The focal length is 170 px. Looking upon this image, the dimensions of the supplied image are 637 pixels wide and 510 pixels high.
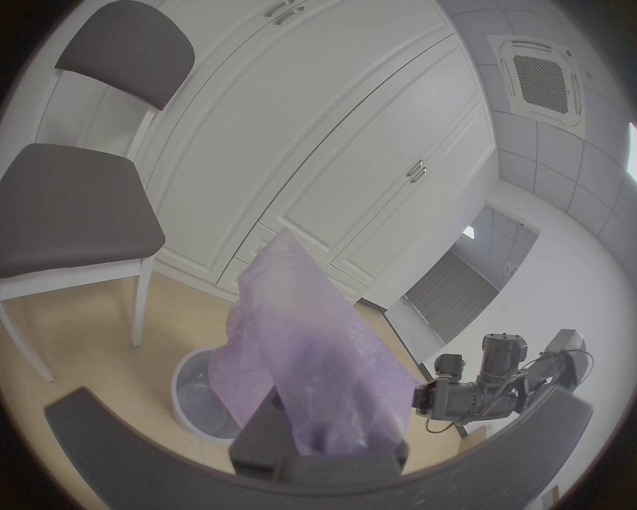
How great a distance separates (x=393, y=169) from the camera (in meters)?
0.64

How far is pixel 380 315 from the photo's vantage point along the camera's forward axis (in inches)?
92.71

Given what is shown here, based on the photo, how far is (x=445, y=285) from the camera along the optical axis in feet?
18.32

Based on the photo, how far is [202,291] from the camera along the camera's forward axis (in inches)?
27.69

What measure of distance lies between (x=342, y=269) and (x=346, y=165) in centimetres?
50.6

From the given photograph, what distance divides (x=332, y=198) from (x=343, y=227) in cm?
14.9

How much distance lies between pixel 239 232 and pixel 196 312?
1.274 ft

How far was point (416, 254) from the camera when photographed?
1.98 metres

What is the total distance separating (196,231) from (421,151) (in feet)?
3.20

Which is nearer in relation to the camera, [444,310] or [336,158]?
[336,158]

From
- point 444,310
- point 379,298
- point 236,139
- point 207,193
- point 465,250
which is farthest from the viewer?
point 444,310

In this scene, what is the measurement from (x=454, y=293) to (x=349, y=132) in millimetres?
7029

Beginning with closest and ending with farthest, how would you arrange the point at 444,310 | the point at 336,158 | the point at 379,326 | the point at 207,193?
the point at 207,193 → the point at 336,158 → the point at 379,326 → the point at 444,310

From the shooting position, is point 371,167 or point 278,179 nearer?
point 278,179

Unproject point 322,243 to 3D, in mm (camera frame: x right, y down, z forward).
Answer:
(17, -54, 751)

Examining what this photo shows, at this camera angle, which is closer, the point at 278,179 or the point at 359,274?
the point at 278,179

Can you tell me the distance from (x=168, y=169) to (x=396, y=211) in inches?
36.56

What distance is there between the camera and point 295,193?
58.6 centimetres

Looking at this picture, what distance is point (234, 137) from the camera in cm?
42.1

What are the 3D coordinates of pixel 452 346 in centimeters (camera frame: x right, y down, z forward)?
(163.3, 109.7, 160.4)

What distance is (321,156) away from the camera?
53.7 centimetres

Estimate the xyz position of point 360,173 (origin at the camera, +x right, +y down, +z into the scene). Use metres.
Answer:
(0.160, -0.317, 0.612)

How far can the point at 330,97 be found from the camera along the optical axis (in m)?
0.42
